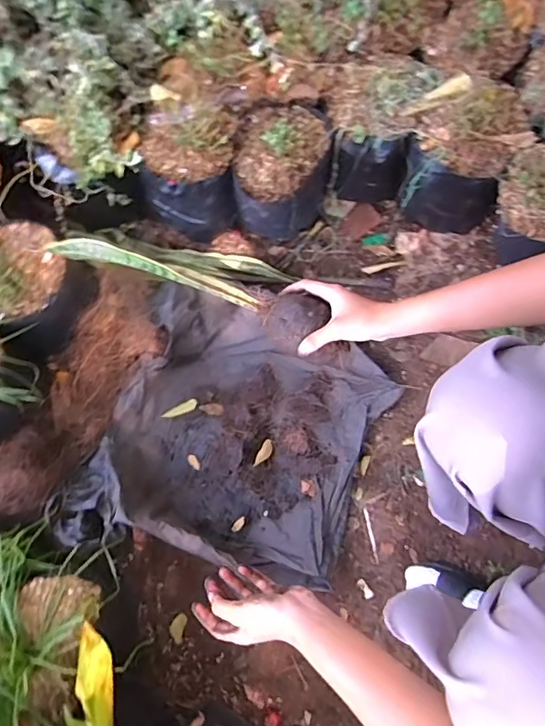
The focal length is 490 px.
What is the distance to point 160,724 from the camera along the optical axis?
0.66 m

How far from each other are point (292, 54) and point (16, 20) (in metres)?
0.39

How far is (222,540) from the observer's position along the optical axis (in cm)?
71.5

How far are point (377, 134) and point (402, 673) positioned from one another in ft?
2.12

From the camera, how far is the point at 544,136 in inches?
24.90

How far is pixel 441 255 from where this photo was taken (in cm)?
79.4

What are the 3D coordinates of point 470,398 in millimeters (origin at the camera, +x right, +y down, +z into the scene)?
(139, 25, 343)

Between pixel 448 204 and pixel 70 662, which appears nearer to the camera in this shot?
pixel 70 662

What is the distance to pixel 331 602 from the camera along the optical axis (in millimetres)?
700

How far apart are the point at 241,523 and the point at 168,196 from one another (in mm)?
493

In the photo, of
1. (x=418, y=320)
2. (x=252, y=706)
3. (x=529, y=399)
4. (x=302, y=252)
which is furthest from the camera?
(x=302, y=252)

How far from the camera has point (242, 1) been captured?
646mm

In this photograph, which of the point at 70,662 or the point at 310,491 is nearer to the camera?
the point at 70,662

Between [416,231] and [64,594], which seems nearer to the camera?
[64,594]

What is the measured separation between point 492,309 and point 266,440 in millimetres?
379

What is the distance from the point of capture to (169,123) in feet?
2.21

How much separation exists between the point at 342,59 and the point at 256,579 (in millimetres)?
709

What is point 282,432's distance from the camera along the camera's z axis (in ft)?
2.47

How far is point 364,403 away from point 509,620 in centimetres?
47.4

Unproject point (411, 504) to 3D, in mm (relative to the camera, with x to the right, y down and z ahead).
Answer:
(205, 209, 718)

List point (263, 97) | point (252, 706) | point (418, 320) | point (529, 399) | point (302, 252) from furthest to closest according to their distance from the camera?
point (302, 252) → point (263, 97) → point (252, 706) → point (418, 320) → point (529, 399)

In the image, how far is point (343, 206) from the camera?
2.724 ft

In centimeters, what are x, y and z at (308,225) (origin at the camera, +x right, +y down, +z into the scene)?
(6.0, -22.8, 81.8)
